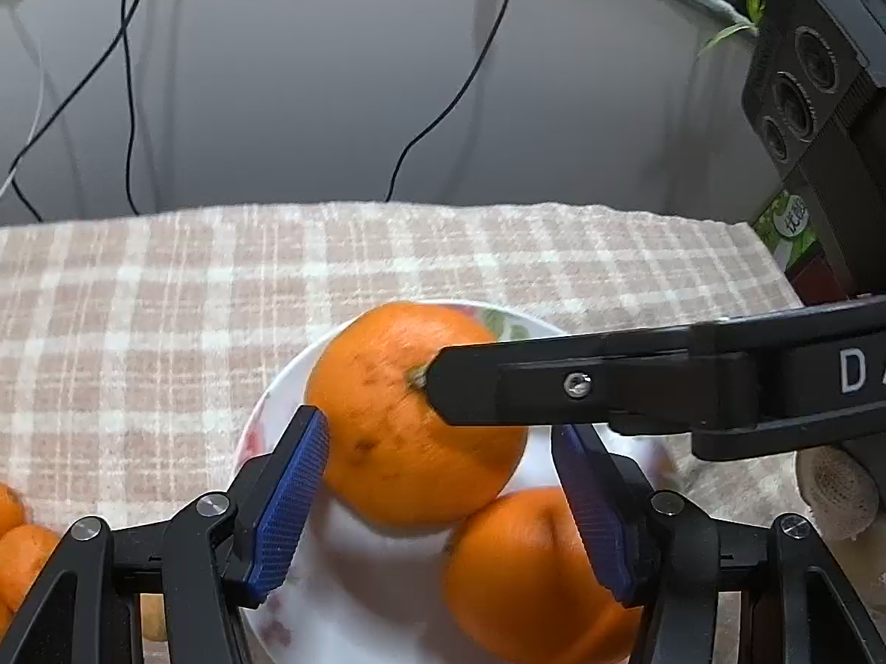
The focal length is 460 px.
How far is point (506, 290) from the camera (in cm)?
26.1
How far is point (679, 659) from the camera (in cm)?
3.8
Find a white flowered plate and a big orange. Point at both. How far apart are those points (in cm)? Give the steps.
White flowered plate: at (360, 630), depth ≈ 12.4 cm
Big orange: at (406, 468), depth ≈ 11.7 cm
Offset in the image plane ≈ 6.9 cm
Depth offset = 12.4 - 11.7 = 0.7 cm
Distance = √(offset in the image plane² + depth offset²) = √(6.9² + 0.7²) = 6.9 cm
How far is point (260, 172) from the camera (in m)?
0.394
